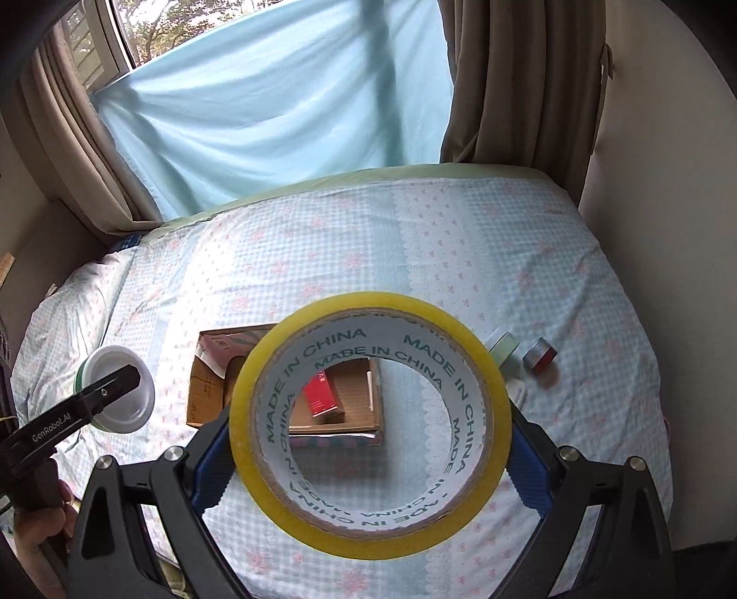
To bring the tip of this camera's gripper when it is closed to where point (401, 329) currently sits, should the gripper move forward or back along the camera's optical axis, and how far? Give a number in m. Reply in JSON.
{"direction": "back", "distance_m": 0.031}

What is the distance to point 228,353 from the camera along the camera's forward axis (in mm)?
503

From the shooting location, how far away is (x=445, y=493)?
78 millimetres

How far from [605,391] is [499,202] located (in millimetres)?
501

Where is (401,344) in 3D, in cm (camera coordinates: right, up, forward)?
(1.1, -1.1, 10.2)

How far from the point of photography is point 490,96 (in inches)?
20.43

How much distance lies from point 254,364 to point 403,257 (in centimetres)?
52.1

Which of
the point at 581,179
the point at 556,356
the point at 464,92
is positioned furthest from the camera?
the point at 581,179

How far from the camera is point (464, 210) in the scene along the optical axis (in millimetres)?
620

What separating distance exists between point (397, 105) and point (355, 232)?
1.763 feet

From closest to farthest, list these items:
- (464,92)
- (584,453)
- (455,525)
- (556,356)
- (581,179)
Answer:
(455,525), (584,453), (556,356), (464,92), (581,179)

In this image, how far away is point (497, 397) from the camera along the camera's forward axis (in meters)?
0.088

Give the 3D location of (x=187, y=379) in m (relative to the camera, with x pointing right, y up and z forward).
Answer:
(-0.399, -0.139, 0.513)

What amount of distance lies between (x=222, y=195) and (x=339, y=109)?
613 millimetres

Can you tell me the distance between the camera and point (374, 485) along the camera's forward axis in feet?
1.243

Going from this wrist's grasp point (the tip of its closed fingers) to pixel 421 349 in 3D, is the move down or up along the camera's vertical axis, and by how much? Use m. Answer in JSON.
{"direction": "up", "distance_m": 0.025}

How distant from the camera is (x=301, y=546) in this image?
33.0 cm

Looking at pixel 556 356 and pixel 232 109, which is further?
pixel 232 109

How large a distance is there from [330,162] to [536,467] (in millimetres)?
1089

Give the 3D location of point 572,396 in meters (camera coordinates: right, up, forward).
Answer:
(0.349, -0.140, 0.381)

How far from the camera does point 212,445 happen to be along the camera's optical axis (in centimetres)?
7.3

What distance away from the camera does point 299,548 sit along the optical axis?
1.075ft

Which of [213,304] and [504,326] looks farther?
[213,304]

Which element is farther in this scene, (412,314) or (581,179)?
(581,179)

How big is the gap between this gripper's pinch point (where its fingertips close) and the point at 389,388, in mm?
343

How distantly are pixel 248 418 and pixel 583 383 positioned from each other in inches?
20.68

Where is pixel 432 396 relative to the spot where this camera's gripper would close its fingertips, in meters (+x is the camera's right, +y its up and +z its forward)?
(0.101, -0.095, 0.311)
